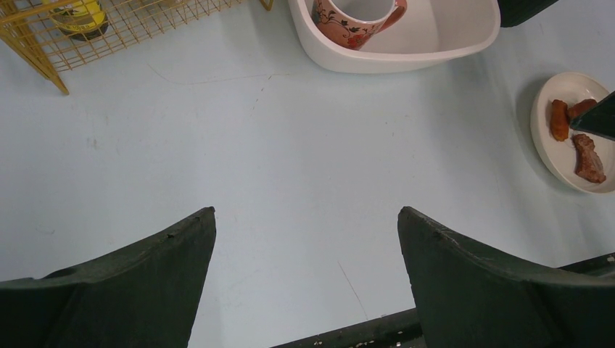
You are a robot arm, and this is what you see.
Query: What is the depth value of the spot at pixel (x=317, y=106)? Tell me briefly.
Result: I'd estimate 15.6 in.
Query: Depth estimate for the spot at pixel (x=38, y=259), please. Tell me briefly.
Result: Approximately 11.4 in.
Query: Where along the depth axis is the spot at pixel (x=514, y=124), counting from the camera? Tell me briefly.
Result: About 18.7 in.
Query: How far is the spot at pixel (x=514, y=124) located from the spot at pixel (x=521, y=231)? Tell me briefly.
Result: approx 6.4 in
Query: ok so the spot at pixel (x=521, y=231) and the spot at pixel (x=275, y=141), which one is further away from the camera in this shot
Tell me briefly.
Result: My answer is the spot at pixel (x=521, y=231).
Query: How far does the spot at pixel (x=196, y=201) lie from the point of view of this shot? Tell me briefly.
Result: The depth is 13.2 in.
